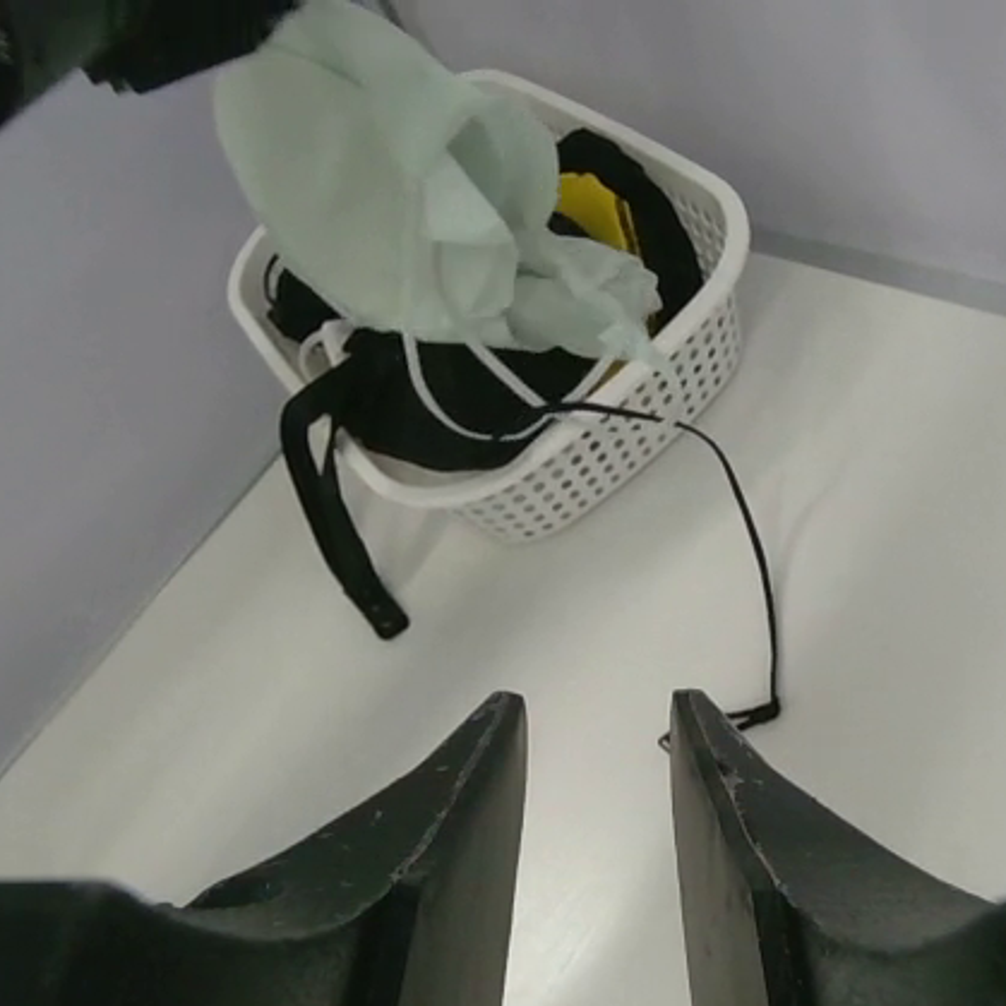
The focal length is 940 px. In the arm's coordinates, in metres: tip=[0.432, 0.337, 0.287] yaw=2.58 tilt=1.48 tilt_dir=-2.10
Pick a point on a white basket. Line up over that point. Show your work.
White basket: at (579, 462)
Spot straight below the gripper: (853, 1004)
Error right in the image ≈ -0.091 m
Error up in the image ≈ 0.248 m
Image right, in the arm's axes = (cos(yaw), sin(yaw)) = (cos(2.58), sin(2.58)) = (-0.846, 0.533)
Image up, in the arm's axes = (-sin(yaw), cos(yaw)) = (-0.533, -0.846)
Move = error right × image right + error up × image up = -0.091 × (-0.846, 0.533) + 0.248 × (-0.533, -0.846) = (-0.055, -0.258) m
Target = tip + move = (0.432, 0.337) + (-0.055, -0.258) = (0.377, 0.079) m
Length of the move = √((-0.055)² + (-0.258)²) = 0.264 m
Lined up to begin with (within 0.02 m)? 0.264 ≥ 0.02, so no
